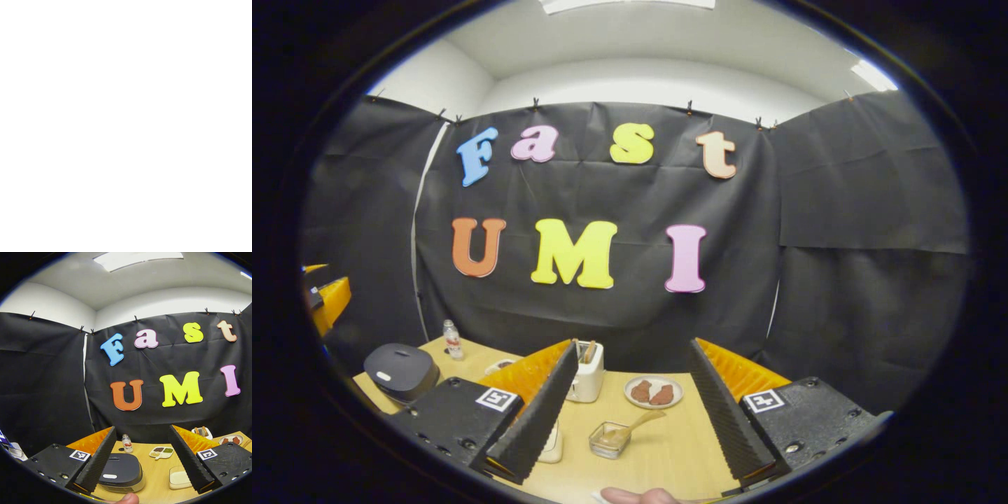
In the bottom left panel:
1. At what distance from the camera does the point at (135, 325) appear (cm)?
109.1 cm
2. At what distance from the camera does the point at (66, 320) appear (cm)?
127.7 cm
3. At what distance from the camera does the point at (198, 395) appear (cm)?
71.5 cm
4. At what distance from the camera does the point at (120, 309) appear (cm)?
150.9 cm
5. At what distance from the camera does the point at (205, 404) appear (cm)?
68.0 cm
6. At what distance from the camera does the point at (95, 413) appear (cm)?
99.5 cm
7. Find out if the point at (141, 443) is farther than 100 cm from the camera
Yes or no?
No
